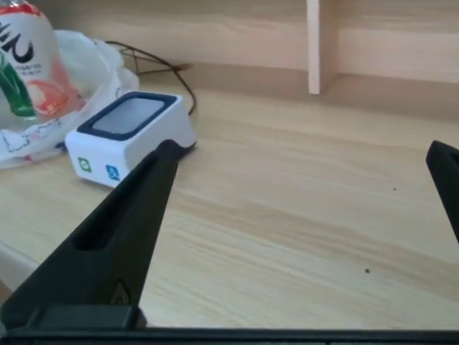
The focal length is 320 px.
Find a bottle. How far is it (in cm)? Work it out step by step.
Pixel: (19, 26)
Edge pixels: (12, 66), (57, 39)
Apparent size = √((57 − 12)² + (66 − 39)²) = 52 px
Actual size ≈ 6.7 cm
Distance from the camera = focal length × actual size ÷ apparent size = 320 × 6.7 ÷ 52 = 41.2 cm
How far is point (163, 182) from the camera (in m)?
0.108
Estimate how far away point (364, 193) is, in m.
0.326
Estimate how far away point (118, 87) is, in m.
0.508
